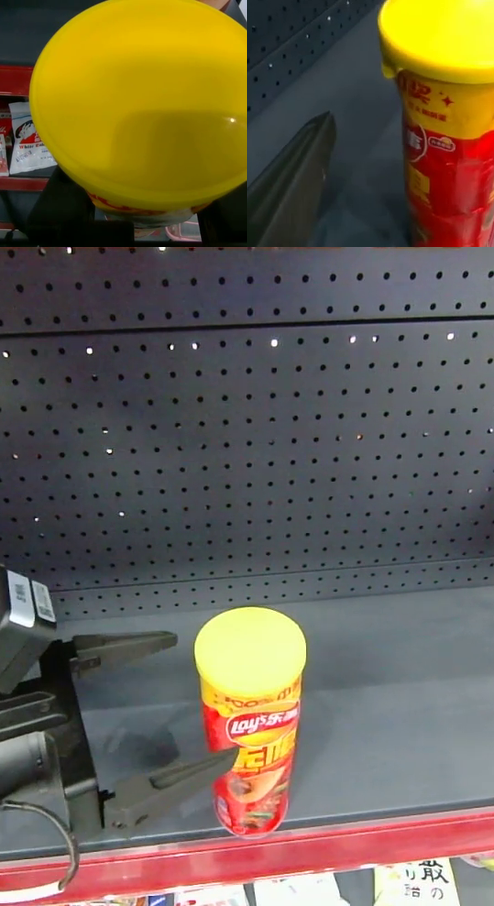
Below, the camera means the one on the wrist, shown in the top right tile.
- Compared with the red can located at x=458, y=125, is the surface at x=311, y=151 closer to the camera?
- Yep.
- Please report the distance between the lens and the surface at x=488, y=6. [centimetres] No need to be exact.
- ~14 centimetres.
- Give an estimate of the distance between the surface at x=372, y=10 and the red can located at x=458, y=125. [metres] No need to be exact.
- ~0.51 metres.
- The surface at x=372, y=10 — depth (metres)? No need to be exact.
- ~0.60 metres.
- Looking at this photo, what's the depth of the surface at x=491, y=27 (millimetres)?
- ~127 millimetres.
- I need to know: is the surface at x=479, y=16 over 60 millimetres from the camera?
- Yep.
